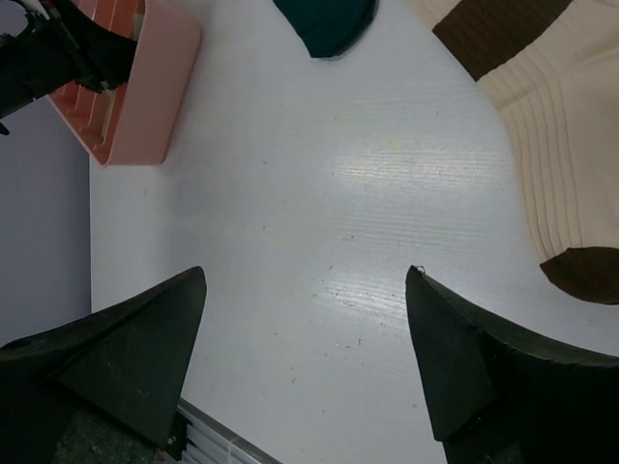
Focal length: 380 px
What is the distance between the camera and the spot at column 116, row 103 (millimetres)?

Approximately 537mm.

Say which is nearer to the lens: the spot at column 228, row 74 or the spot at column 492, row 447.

That would be the spot at column 492, row 447.

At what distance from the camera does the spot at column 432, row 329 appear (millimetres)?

It's 111mm away.

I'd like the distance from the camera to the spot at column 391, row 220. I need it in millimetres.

348mm or so.

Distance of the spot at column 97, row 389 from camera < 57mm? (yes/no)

no

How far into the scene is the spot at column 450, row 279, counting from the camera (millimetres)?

316mm from the camera.

